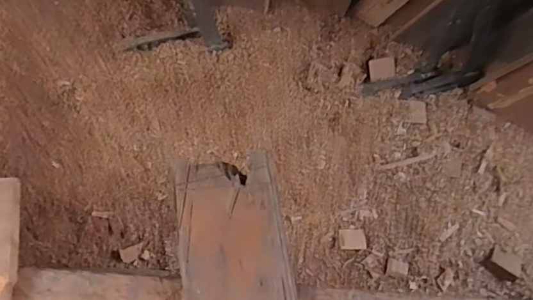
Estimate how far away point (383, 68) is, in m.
0.91
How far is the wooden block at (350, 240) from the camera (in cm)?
83.3
